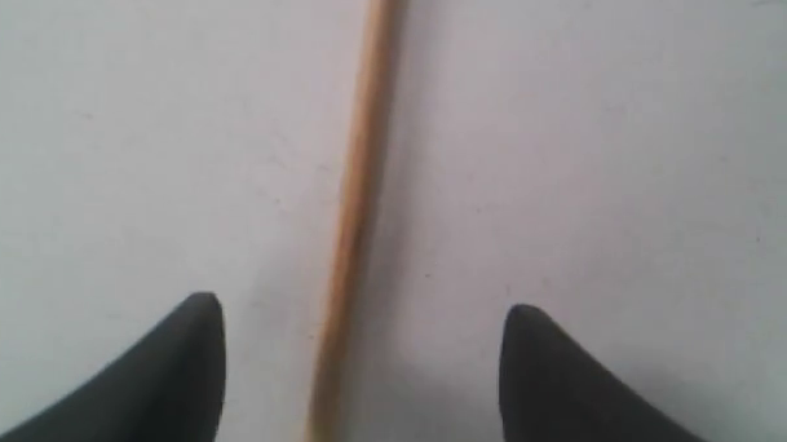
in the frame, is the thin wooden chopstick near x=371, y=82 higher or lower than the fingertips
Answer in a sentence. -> The thin wooden chopstick near x=371, y=82 is higher in the frame.
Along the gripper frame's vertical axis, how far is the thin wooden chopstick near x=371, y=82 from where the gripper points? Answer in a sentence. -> Shift 4.8cm up to line up.
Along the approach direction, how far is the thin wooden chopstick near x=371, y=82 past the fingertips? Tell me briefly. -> Approximately 4.5cm.
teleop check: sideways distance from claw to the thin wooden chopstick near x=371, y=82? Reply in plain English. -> 0.1cm right to line up with the thin wooden chopstick near x=371, y=82.
